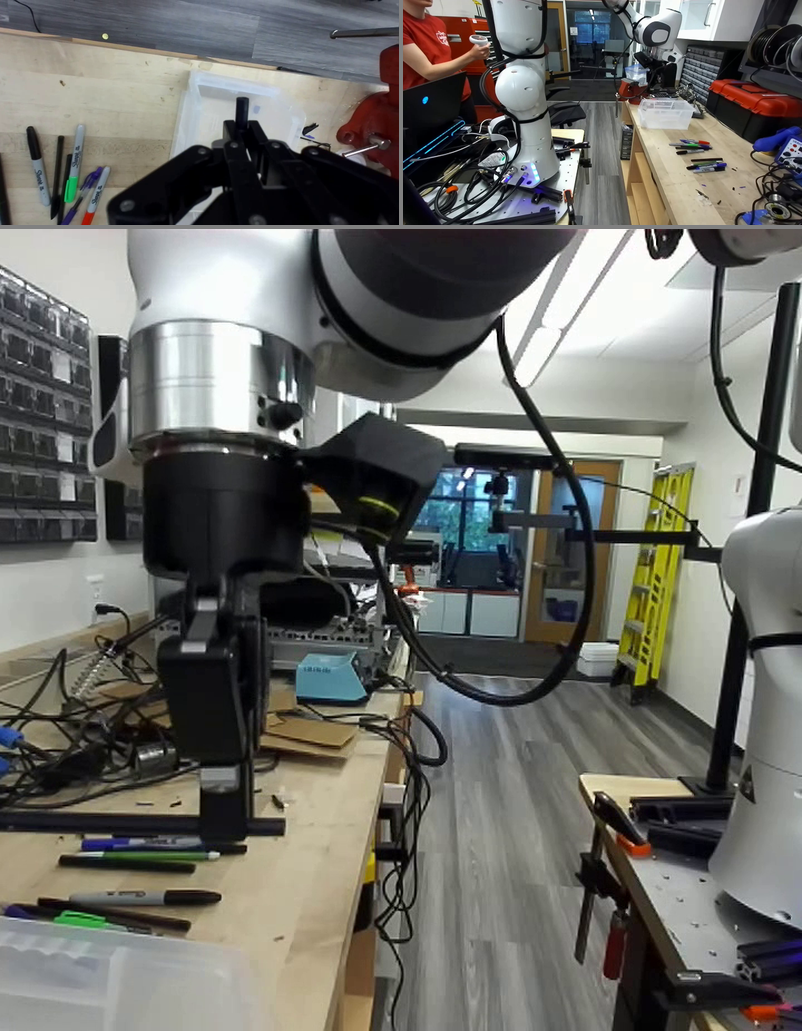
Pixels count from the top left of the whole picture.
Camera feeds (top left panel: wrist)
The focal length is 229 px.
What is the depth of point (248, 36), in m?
1.343
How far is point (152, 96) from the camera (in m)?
0.360
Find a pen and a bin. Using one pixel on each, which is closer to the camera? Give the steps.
Pen: pixel (242, 107), depth ≈ 17.2 cm
Bin: pixel (215, 107), depth ≈ 38.6 cm
Compare the depths: 17.2 < 38.6
Answer: pen
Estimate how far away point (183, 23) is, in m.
1.245
